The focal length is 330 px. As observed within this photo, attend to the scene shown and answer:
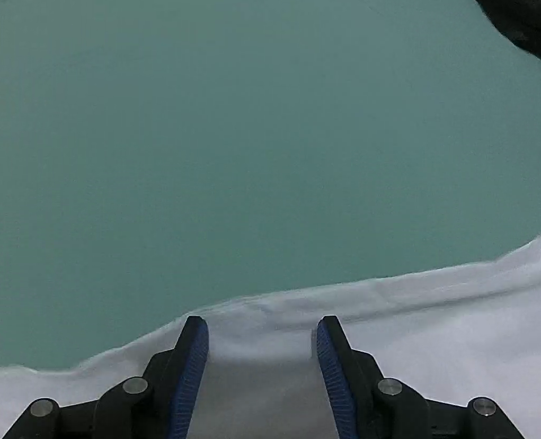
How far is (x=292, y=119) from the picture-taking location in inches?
7.56

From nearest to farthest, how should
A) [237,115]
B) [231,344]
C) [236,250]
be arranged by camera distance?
[231,344], [236,250], [237,115]

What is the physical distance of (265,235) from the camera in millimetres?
156

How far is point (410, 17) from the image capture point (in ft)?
0.91

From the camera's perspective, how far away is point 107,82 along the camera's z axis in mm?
209

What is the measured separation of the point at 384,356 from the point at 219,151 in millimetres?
135

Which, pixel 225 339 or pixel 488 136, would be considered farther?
pixel 488 136

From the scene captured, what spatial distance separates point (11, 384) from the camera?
0.11m

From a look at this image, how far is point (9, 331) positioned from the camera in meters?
0.12

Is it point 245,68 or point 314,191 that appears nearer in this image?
point 314,191

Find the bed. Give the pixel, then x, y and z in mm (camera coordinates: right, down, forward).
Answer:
(240,131), at (-17, -51, 186)

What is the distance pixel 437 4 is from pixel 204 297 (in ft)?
1.39

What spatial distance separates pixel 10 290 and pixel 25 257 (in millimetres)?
21

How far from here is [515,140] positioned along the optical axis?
202 millimetres

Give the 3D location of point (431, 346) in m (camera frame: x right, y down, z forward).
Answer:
(0.075, 0.057, 0.131)

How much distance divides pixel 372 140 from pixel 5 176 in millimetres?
242

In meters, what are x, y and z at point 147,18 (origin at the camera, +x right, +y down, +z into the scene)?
(-0.114, -0.194, 0.255)

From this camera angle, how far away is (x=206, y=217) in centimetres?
16.0
